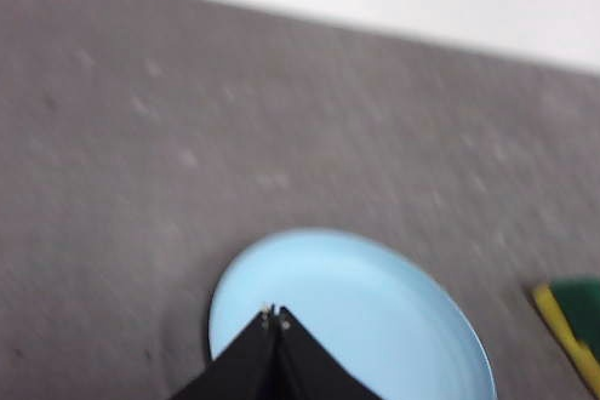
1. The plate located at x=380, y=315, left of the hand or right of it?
right
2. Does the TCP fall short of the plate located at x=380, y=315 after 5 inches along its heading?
yes
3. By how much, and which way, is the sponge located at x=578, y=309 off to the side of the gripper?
10.0 inches right
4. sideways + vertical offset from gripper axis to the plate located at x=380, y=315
3.1 inches right and 5.8 inches down
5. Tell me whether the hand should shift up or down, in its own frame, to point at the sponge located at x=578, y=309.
down
